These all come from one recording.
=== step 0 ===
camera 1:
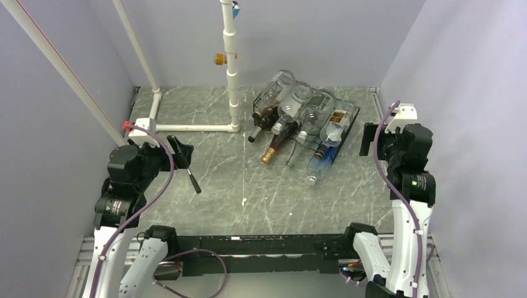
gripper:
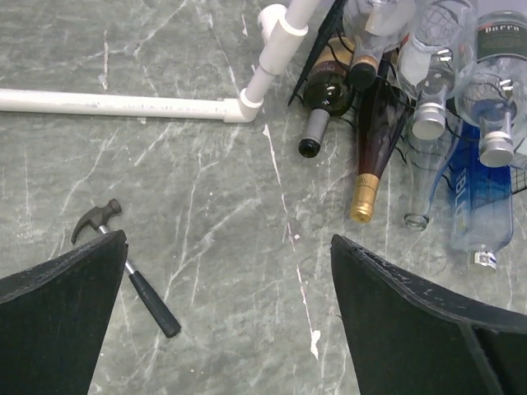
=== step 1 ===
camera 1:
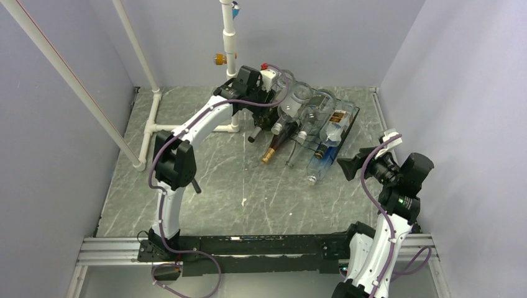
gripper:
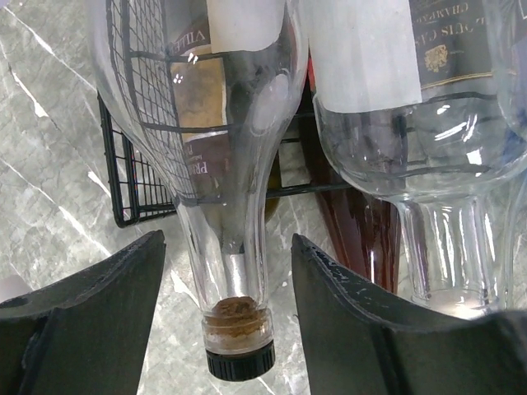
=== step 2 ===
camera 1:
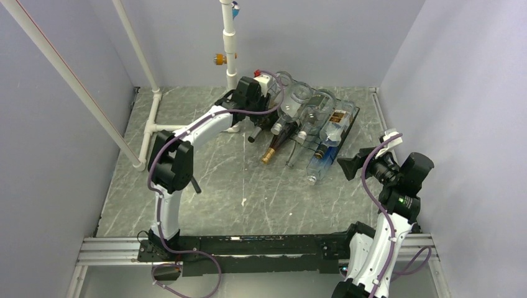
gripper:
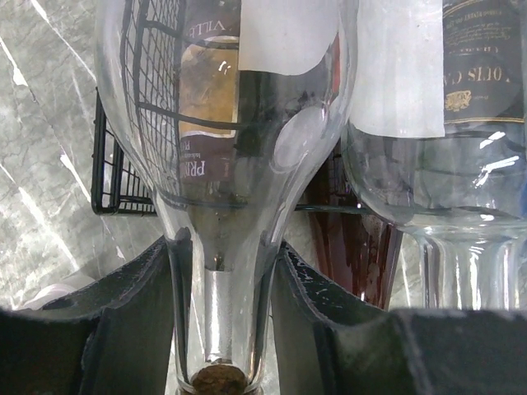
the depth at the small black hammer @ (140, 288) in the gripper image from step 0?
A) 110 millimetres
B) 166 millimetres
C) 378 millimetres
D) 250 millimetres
C
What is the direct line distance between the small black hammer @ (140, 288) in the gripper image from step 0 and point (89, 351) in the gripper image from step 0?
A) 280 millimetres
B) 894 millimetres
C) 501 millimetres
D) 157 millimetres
A
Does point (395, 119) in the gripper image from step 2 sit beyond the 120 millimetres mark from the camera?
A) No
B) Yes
B
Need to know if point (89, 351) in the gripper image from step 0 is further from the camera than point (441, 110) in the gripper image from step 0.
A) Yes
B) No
B
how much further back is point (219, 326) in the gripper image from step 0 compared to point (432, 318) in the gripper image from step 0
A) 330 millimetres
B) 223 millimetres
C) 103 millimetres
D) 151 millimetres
A
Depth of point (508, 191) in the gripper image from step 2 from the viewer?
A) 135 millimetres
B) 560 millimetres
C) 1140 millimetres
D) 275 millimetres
A
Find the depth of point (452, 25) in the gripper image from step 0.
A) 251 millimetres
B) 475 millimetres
B
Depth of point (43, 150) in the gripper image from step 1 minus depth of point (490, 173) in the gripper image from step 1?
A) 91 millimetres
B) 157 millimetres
B
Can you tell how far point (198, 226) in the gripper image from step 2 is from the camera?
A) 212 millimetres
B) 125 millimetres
B
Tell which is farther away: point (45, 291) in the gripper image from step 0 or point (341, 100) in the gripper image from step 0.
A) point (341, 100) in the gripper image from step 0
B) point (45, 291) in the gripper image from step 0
A
